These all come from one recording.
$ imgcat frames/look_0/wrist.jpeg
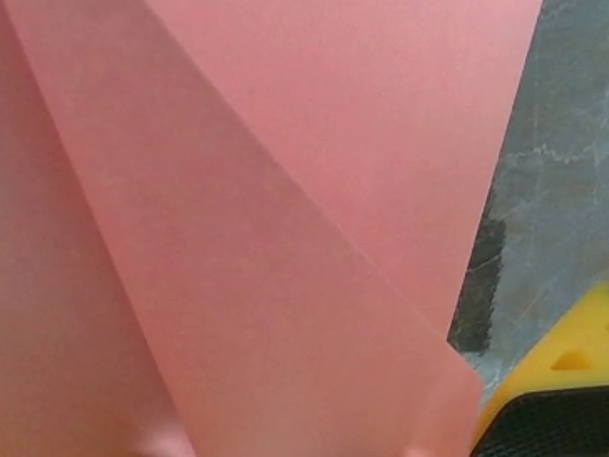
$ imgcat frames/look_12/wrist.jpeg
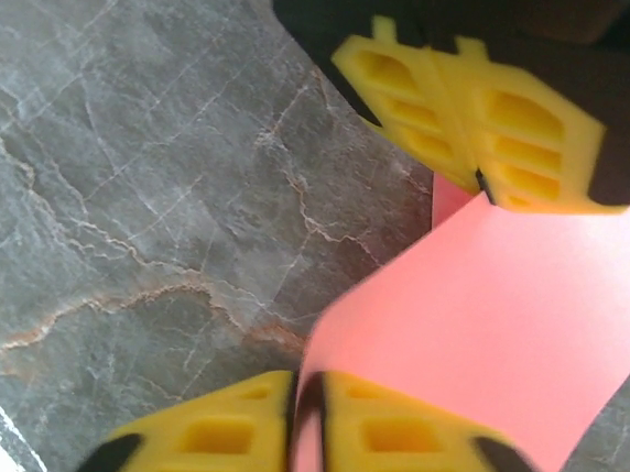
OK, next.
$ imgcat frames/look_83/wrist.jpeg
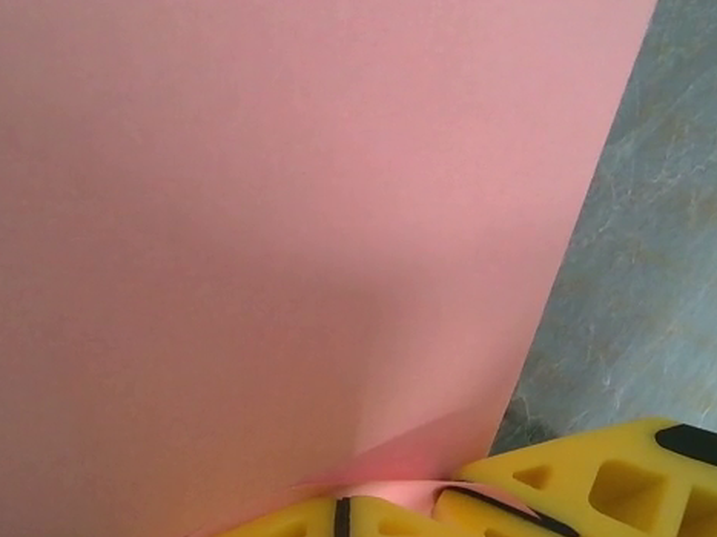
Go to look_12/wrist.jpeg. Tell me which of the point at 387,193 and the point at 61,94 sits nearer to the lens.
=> The point at 61,94
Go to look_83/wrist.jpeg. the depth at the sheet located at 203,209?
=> Roughly 0.055 m
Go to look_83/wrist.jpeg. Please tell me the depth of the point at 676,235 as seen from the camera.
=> Roughly 0.152 m
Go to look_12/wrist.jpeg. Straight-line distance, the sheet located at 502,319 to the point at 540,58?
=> Roughly 0.090 m
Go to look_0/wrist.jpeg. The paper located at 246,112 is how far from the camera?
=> Roughly 0.076 m
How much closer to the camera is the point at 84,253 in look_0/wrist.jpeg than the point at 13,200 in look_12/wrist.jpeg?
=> 0.025 m
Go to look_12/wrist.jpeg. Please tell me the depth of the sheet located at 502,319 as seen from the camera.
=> Roughly 0.117 m
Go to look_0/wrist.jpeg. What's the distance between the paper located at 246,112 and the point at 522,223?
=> Roughly 0.071 m
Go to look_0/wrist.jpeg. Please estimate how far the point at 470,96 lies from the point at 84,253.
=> Roughly 0.063 m
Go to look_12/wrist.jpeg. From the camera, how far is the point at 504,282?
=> Roughly 0.115 m
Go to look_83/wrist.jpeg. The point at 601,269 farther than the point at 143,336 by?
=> Roughly 0.072 m
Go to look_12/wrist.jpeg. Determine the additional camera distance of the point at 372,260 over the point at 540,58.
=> Roughly 0.078 m
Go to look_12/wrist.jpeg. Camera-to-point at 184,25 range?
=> Roughly 0.110 m
